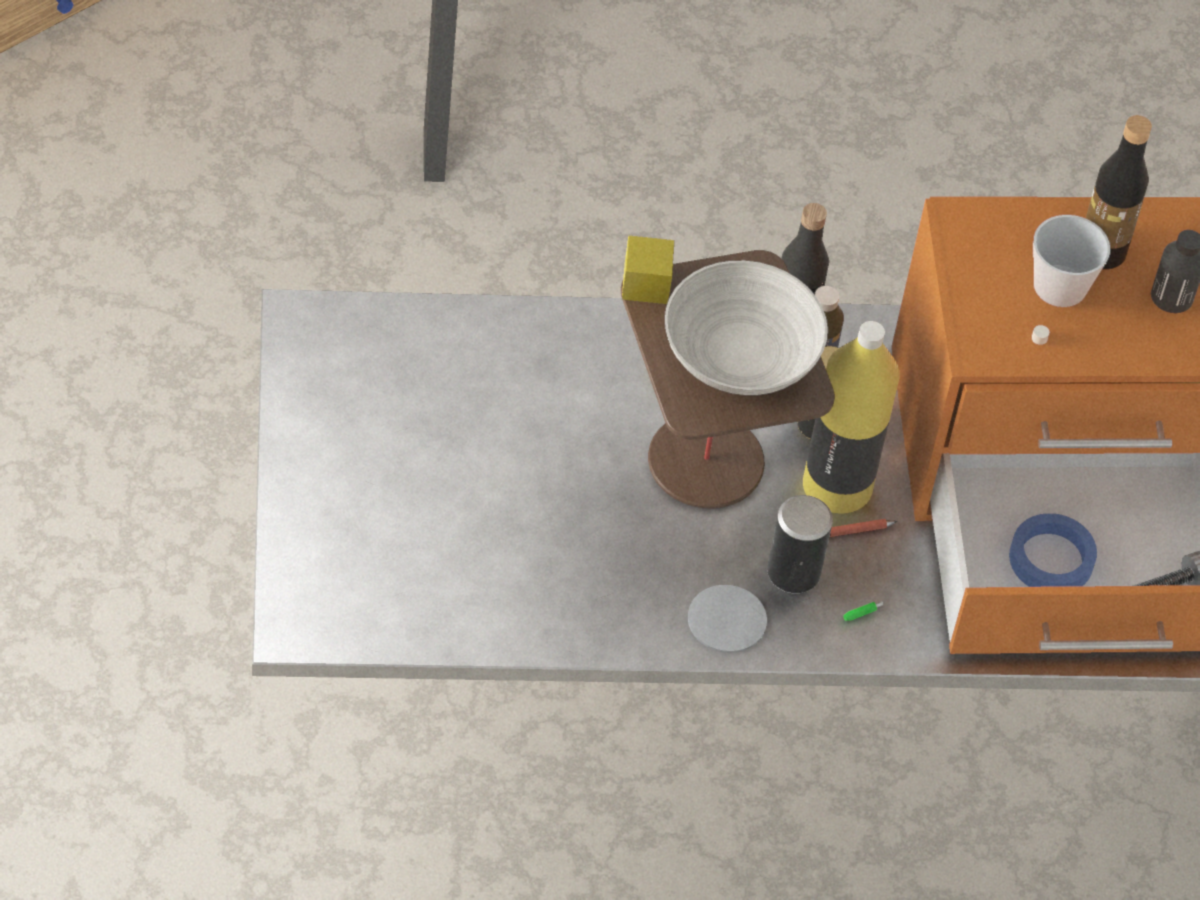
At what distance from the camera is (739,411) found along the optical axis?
14.943 ft

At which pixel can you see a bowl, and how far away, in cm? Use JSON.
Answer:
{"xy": [745, 327], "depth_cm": 462.4}

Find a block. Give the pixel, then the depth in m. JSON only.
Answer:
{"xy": [648, 269], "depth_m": 4.598}

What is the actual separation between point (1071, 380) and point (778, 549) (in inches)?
15.96

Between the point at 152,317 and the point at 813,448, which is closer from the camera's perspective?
the point at 813,448

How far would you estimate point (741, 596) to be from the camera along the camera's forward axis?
4.693 meters

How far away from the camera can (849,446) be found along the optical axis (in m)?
4.670

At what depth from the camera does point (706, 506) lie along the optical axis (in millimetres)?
4765

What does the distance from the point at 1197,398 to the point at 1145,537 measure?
25.4 centimetres

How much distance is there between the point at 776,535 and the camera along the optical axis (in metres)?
4.644

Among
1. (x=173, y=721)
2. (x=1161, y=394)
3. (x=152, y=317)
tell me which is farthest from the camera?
(x=152, y=317)

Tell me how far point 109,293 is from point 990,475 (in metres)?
1.749

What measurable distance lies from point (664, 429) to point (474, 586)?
33.6 centimetres

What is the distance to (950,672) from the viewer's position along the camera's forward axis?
465.7 cm

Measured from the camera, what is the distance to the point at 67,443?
5.838 m

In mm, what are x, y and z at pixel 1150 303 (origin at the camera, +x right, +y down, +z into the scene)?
(659, -175, 4637)

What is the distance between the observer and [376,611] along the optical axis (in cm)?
464.2

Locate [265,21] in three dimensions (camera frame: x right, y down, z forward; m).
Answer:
(-0.550, -0.705, 6.370)

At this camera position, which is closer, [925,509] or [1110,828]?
[925,509]
